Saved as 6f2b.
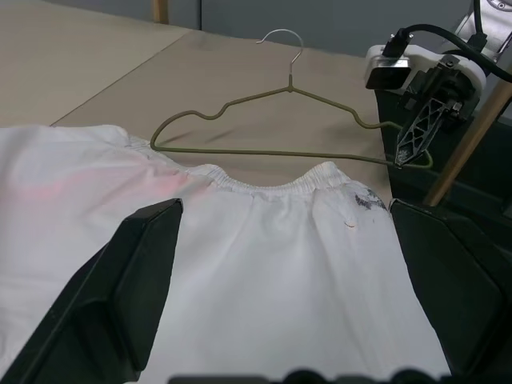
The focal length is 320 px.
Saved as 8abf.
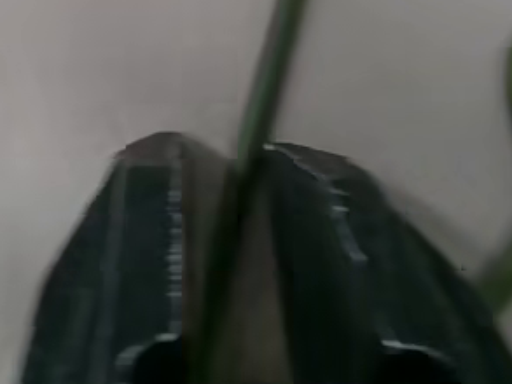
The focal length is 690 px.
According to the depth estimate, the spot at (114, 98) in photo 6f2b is 0.40 m from the camera.
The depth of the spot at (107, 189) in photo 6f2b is 0.26 m.
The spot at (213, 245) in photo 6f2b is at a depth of 0.23 m.
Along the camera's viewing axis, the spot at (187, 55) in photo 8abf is 0.11 m out.
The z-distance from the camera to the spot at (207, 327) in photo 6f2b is 0.19 m.
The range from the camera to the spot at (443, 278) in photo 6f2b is 0.08 m.
